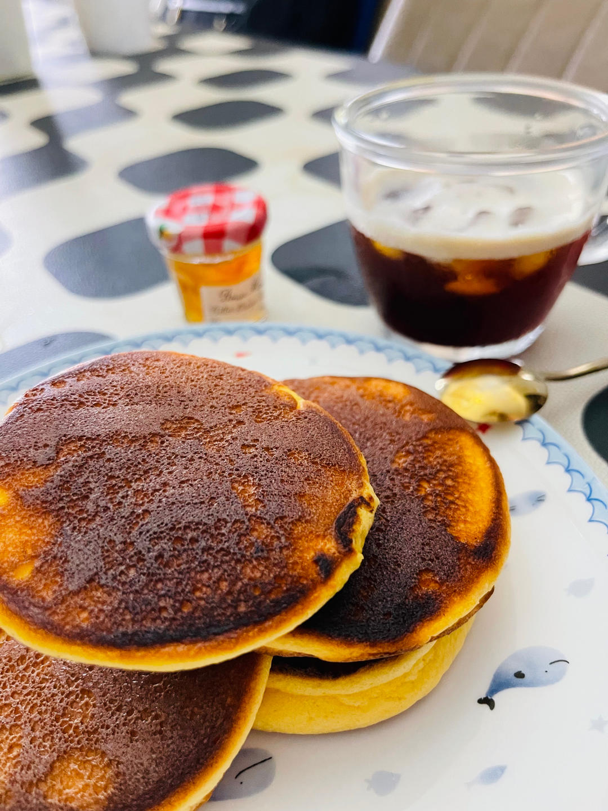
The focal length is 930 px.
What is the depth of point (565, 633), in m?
0.249
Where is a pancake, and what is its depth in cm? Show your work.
Pixel: (410, 525)
Edge pixels: (396, 654), (422, 392)
Size in the image = sqrt((422 - 396)**2 + (654 - 392)**2) = 263 px
Real size ~ 7.1 cm
Distance = focal length * real size / size in the image = 930 * 7.1 / 263 = 25.1 cm
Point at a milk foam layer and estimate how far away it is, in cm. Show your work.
Pixel: (470, 213)
Edge pixels: (348, 213), (591, 213)
Size in the image = 591 - 348 = 243 px
Real size ~ 8.0 cm
Distance = focal length * real size / size in the image = 930 * 8.0 / 243 = 30.6 cm
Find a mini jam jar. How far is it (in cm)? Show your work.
Pixel: (213, 250)
Edge pixels: (193, 186), (235, 320)
Size in the image = sqrt((235 - 193)**2 + (320 - 186)**2) = 140 px
Real size ~ 5.1 cm
Distance = focal length * real size / size in the image = 930 * 5.1 / 140 = 33.9 cm
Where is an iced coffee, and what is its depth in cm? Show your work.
Pixel: (468, 252)
Edge pixels: (358, 259), (582, 245)
Size in the image = sqrt((582 - 358)**2 + (259 - 245)**2) = 224 px
Real size ~ 7.4 cm
Distance = focal length * real size / size in the image = 930 * 7.4 / 224 = 30.7 cm
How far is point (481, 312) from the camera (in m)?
0.313
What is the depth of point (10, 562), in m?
0.227
